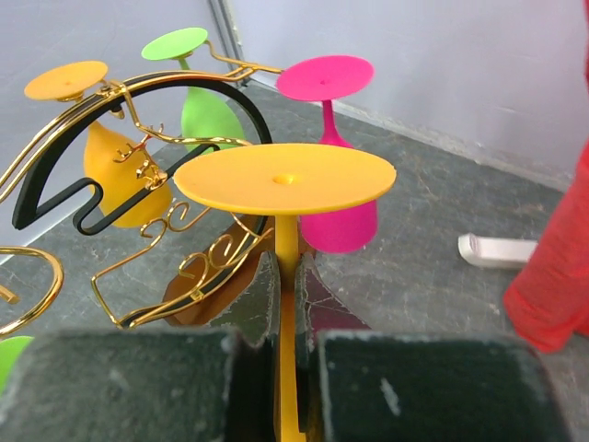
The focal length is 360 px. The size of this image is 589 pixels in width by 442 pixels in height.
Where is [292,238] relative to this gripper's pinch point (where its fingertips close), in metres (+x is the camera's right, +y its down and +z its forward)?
(0.001, -0.011, -0.024)

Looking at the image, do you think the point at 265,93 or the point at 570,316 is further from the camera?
the point at 265,93

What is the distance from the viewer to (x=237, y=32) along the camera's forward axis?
779 mm

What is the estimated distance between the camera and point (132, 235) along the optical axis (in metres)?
0.576

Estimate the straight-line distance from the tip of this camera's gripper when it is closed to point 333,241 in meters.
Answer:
0.206

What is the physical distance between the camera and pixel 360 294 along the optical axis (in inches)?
17.23

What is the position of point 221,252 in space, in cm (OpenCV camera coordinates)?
(-10.1, 4.2, 50.0)

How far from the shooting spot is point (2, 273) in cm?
57.6

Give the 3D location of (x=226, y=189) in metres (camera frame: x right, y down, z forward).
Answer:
(-0.021, -0.010, 0.111)

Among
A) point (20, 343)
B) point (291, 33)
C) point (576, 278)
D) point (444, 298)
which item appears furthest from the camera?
point (291, 33)

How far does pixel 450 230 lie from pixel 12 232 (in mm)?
739

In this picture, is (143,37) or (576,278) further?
(143,37)

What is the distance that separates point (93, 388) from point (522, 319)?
15.93 inches

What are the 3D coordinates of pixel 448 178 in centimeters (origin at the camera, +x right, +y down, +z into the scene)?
(22.8, -6.5, 52.8)

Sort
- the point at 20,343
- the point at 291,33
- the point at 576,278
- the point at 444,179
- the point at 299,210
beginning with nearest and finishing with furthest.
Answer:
the point at 299,210 < the point at 576,278 < the point at 20,343 < the point at 444,179 < the point at 291,33

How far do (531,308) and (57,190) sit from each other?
2.515 ft

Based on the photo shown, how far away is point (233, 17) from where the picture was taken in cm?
75.4

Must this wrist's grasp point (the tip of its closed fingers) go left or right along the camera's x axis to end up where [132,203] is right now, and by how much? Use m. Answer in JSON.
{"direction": "left", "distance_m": 0.140}

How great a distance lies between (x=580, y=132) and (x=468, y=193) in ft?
0.461

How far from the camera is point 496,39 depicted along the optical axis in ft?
1.369

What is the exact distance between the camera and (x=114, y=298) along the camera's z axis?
1.649ft

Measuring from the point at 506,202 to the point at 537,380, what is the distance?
52.6cm

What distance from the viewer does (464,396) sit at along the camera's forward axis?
3.1cm

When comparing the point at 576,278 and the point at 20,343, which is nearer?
the point at 576,278

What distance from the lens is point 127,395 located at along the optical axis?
3.1 cm

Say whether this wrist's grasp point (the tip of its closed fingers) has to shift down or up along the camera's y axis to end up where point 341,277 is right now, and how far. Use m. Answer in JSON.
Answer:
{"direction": "down", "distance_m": 0.053}

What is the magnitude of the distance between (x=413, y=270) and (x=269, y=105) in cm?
46.9
